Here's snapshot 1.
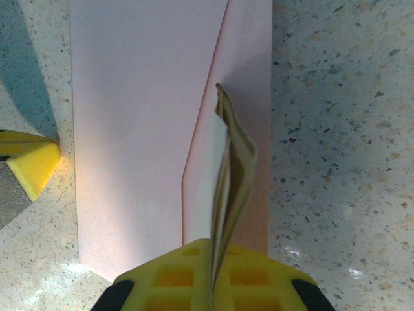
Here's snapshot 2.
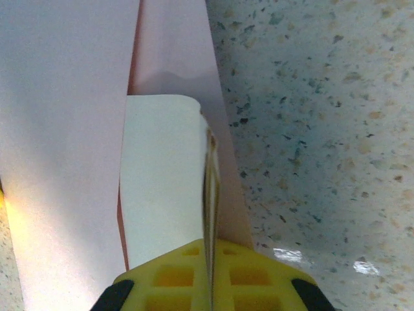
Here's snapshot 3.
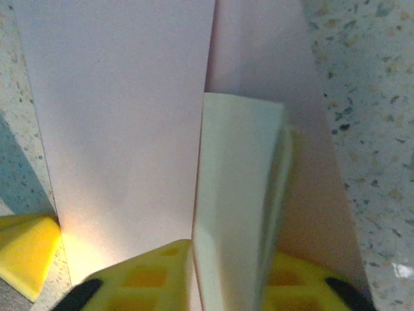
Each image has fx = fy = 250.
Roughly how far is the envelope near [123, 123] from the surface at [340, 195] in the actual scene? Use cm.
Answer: Approx. 9.3 cm.
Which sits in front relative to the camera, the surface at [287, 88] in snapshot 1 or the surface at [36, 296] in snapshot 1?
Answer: The surface at [287, 88] in snapshot 1.
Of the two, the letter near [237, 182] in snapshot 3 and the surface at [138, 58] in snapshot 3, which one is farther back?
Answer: The surface at [138, 58] in snapshot 3.
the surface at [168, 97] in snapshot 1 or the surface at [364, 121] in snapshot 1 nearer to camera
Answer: The surface at [364, 121] in snapshot 1.
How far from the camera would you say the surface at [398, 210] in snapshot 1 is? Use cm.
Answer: Approx. 10.5 cm.
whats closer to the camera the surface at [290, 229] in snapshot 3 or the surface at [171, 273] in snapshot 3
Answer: The surface at [171, 273] in snapshot 3.
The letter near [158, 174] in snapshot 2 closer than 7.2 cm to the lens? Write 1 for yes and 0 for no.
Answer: 0
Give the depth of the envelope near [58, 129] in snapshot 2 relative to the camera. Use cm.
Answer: Approx. 12.6 cm.
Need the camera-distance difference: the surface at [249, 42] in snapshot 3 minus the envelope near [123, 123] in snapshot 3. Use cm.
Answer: Approx. -2.9 cm.
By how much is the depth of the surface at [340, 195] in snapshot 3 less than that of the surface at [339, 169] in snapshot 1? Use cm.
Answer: 2.4 cm.
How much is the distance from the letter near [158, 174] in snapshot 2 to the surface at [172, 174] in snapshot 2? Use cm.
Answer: Approx. 0.7 cm.
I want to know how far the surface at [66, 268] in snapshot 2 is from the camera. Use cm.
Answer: Approx. 15.5 cm.
